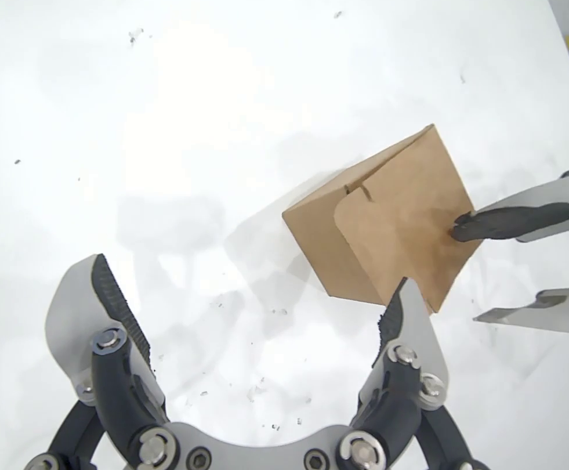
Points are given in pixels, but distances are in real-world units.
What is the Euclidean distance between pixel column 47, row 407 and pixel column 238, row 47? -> About 0.283m
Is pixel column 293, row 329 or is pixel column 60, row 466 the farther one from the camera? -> Pixel column 293, row 329
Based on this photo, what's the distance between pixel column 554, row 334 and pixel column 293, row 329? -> About 0.399m
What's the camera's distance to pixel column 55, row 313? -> About 0.067m
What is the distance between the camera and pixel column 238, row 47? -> About 0.221m
